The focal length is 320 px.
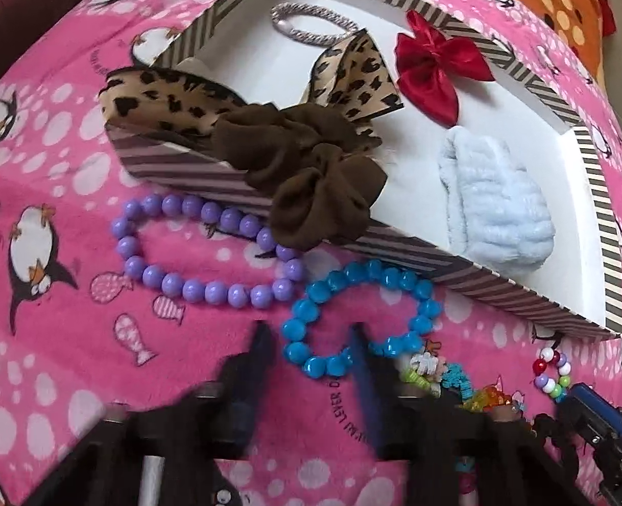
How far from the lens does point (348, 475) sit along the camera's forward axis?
0.11 metres

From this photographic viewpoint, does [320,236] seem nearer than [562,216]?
Yes

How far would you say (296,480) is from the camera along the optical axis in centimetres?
10.6

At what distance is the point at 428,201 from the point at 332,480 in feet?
0.48

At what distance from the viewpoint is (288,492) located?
10.3cm

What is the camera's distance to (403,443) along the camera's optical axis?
0.220 ft

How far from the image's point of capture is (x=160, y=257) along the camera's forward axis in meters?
0.12

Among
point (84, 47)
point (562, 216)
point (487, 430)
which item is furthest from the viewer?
point (562, 216)

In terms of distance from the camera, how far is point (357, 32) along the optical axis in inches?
5.04

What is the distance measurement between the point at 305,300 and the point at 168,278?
0.06 metres

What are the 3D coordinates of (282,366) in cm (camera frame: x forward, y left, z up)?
(12.0, 1.1, -4.5)

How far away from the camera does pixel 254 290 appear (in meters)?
0.12

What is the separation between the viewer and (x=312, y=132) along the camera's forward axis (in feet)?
0.33

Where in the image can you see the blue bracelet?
(360,317)

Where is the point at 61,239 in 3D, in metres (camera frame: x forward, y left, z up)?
(0.109, 0.113, 0.006)

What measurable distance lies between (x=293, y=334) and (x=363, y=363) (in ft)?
0.11

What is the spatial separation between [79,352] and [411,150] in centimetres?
19.6

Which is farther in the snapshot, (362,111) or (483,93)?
(483,93)
